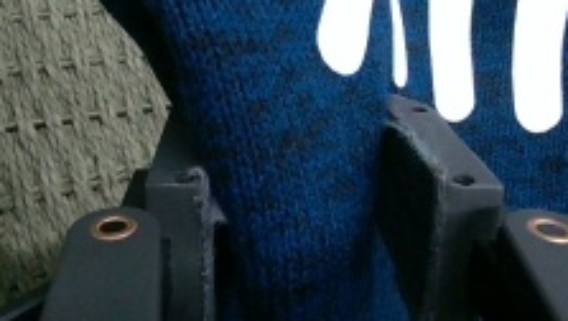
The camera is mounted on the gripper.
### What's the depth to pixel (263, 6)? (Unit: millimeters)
79 millimeters

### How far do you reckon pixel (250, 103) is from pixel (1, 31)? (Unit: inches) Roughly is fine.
7 inches

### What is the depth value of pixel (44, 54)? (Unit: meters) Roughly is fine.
0.22 meters

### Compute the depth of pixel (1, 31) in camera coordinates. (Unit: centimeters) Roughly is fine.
21 centimeters

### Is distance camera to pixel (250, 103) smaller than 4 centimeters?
no

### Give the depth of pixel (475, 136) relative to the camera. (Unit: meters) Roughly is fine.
0.13 meters

